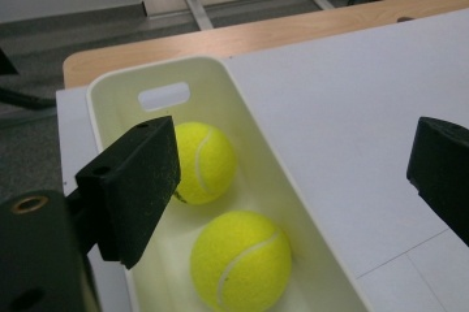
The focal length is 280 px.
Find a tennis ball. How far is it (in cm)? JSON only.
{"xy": [240, 256], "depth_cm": 16.7}
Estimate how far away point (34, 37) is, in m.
1.36
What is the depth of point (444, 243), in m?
0.24
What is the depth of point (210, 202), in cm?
25.0
